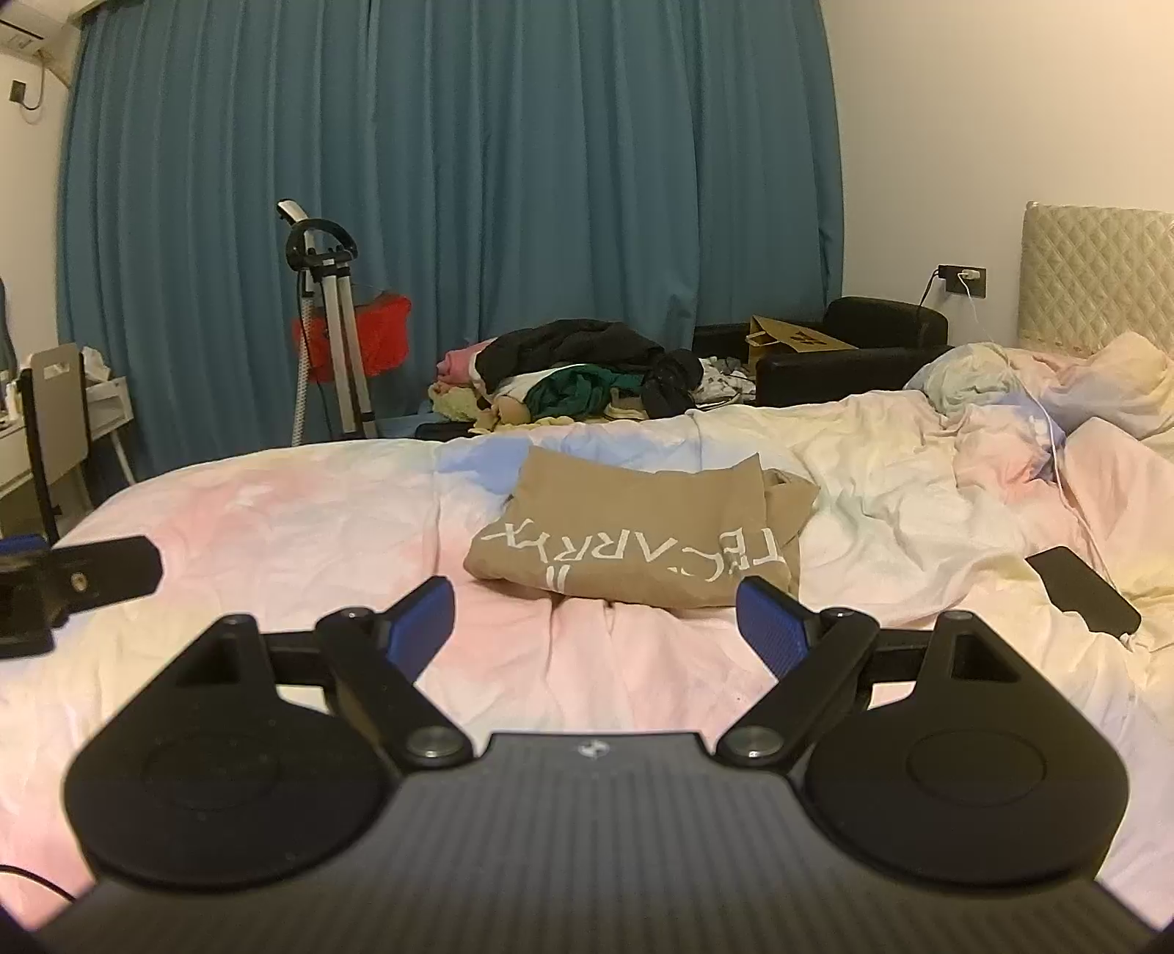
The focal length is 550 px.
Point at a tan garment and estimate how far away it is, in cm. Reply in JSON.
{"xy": [580, 528], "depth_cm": 48.0}
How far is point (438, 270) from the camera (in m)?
1.70
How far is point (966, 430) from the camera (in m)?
0.65
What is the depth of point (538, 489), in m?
0.53
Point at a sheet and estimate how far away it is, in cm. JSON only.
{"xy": [931, 508], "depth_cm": 50.8}
